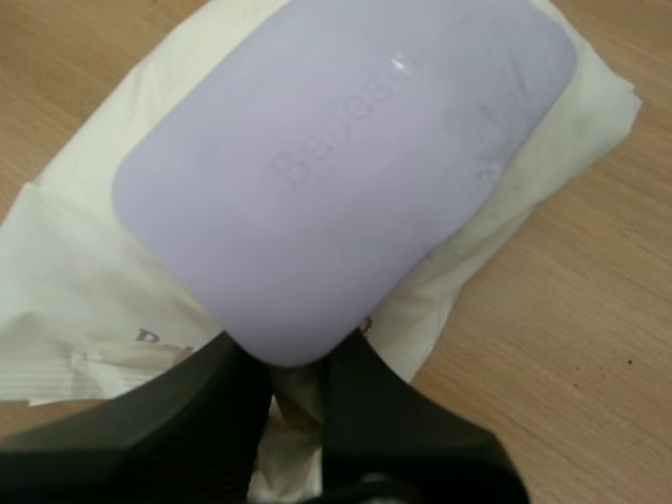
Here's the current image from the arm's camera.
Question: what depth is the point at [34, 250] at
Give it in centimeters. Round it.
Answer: 13 cm.

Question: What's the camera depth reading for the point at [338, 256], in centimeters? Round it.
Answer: 10 cm.

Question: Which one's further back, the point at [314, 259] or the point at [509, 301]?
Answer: The point at [509, 301].

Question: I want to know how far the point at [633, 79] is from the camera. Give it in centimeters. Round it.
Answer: 19 cm.

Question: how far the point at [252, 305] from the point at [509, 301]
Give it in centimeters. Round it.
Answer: 9 cm.

